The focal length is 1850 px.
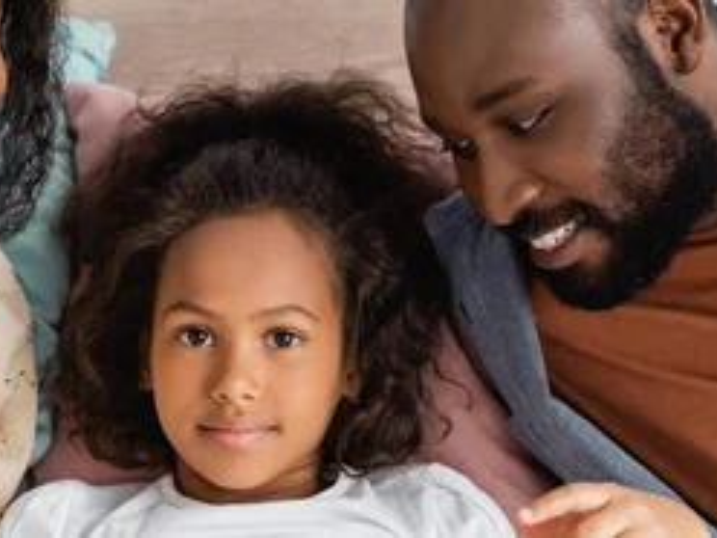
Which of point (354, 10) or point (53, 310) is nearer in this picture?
point (53, 310)

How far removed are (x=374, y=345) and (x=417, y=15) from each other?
0.92 feet

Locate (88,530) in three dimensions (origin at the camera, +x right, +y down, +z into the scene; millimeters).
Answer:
(-202, 196, 1371)

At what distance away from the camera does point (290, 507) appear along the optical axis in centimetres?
137

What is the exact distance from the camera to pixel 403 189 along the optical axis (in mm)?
1505

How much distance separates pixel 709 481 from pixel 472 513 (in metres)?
0.20

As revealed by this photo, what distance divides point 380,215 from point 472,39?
0.25 m

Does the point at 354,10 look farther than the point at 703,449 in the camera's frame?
Yes

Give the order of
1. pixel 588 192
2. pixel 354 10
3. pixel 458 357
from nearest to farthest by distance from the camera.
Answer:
pixel 588 192 < pixel 458 357 < pixel 354 10

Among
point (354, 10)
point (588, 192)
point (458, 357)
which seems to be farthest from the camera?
point (354, 10)

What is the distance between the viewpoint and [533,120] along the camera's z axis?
1.25 m

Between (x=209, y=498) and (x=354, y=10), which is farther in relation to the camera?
(x=354, y=10)

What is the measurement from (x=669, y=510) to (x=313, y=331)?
0.28 metres

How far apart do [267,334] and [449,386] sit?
0.22 metres

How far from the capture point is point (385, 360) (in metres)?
1.44

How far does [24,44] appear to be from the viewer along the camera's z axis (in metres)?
1.34

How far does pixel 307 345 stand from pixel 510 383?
0.20 metres

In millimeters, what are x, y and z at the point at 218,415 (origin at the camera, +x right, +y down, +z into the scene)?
(-100, 105, 1319)

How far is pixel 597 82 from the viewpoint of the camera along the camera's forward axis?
1.27 m

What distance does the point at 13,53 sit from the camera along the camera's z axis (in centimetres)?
134

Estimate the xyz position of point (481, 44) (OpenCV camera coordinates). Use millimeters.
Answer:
(81, -149, 1240)

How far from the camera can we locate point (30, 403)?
56.0 inches

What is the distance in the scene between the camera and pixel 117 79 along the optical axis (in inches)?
72.0
